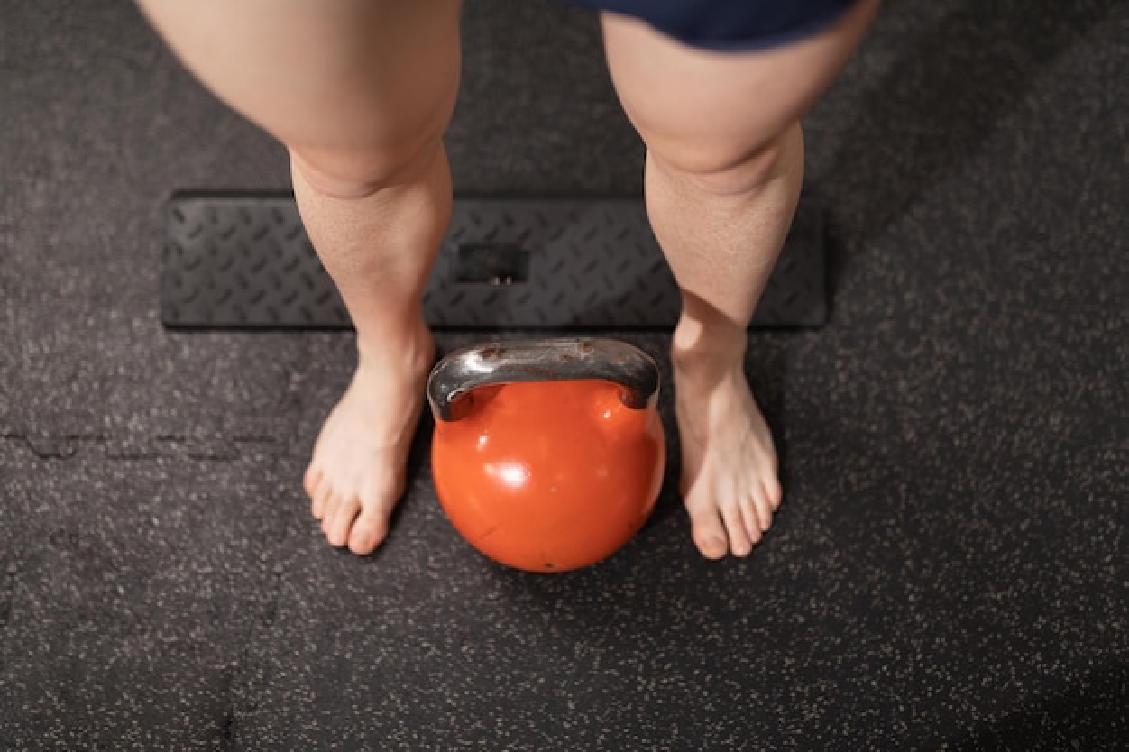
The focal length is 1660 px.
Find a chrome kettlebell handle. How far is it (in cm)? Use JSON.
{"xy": [540, 368], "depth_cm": 134.7}
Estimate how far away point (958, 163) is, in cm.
182.5
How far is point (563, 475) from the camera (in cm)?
144.5
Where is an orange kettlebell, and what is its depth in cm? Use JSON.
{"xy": [547, 448], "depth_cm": 144.1}
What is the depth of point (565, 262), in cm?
175.5
